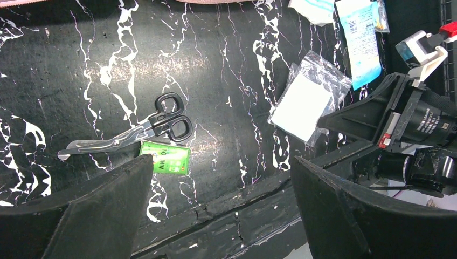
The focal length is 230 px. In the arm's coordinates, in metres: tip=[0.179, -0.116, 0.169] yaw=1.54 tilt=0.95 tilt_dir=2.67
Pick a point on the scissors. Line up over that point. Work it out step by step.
Scissors: at (145, 127)
Spot straight below the gripper: (155, 140)
Error right in the picture ≈ -0.012 m
Error up in the picture ≈ 0.016 m
Picture right, in the arm's axes = (cos(yaw), sin(yaw)) = (cos(1.54), sin(1.54)) = (0.031, 1.000)
Picture up, in the arm's axes = (-sin(yaw), cos(yaw)) = (-1.000, 0.031)
Move = error right × picture right + error up × picture up = -0.012 × (0.031, 1.000) + 0.016 × (-1.000, 0.031) = (-0.016, -0.012) m
Goal = tip + move = (0.179, -0.116) + (-0.016, -0.012) = (0.163, -0.128) m
Length of the move = √((-0.016)² + (-0.012)²) = 0.02000 m
Lined up before the move (within 0.02 m)? 0.02000 ≥ 0.02, so no
